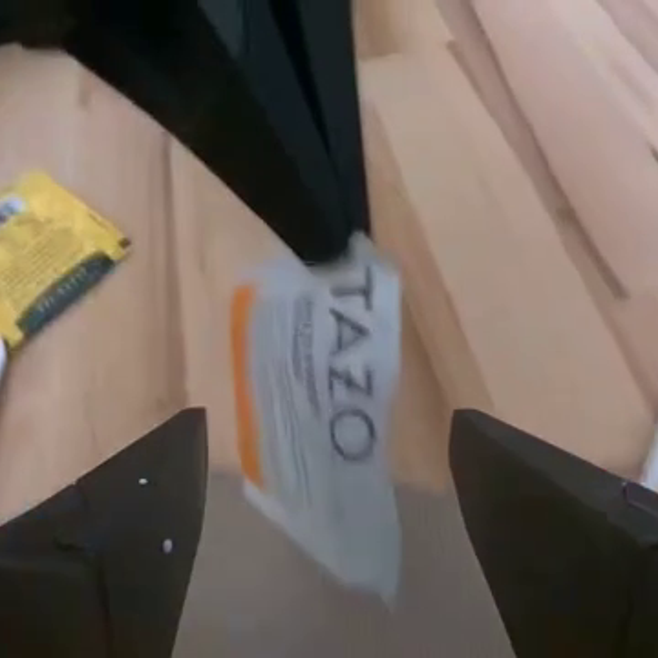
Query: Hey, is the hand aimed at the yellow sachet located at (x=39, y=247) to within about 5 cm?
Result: No
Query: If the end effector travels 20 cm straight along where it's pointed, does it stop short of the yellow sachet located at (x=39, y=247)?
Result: No
